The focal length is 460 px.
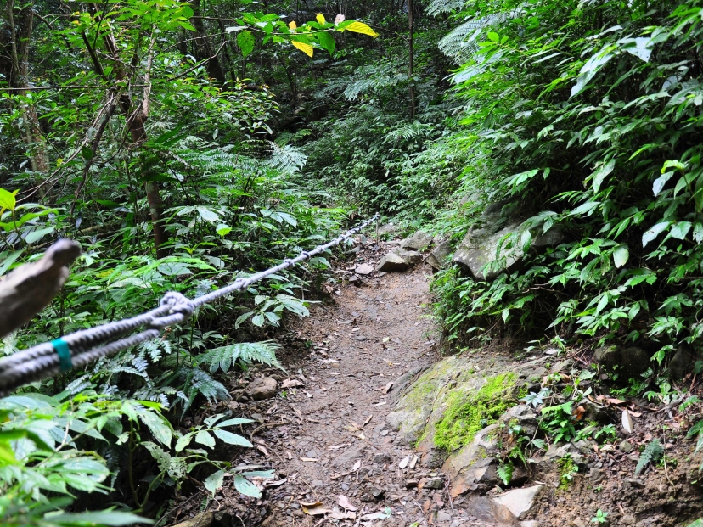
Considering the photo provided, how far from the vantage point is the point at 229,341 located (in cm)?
391

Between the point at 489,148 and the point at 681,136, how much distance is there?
139 centimetres

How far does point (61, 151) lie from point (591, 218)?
506cm

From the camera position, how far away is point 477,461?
8.92 ft

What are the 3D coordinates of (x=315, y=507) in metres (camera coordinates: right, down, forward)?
(-0.22, 1.45, 2.77)

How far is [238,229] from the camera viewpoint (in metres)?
4.74

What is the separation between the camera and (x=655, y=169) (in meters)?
2.68

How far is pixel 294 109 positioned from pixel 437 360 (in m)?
10.7

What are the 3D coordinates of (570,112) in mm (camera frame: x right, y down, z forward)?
(1427, -990, 3042)

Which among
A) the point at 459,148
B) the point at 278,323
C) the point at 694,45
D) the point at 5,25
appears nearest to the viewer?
the point at 694,45

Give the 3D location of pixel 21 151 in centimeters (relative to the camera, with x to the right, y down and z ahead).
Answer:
(-469, -159, 636)

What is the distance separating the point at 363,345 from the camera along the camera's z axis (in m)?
4.93

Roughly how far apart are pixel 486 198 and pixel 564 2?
1570mm

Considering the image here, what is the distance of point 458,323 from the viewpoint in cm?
386

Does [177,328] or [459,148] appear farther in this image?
[459,148]

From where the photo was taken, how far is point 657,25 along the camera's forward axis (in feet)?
9.15

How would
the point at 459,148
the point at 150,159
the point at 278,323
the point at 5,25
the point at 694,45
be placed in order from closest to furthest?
the point at 694,45 → the point at 150,159 → the point at 278,323 → the point at 459,148 → the point at 5,25

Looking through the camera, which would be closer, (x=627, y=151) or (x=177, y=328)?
(x=627, y=151)

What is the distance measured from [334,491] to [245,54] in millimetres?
2593

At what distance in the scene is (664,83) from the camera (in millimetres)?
2631

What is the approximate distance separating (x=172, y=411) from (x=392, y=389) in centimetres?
181

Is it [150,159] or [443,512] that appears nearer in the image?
[443,512]

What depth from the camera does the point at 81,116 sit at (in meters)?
4.34
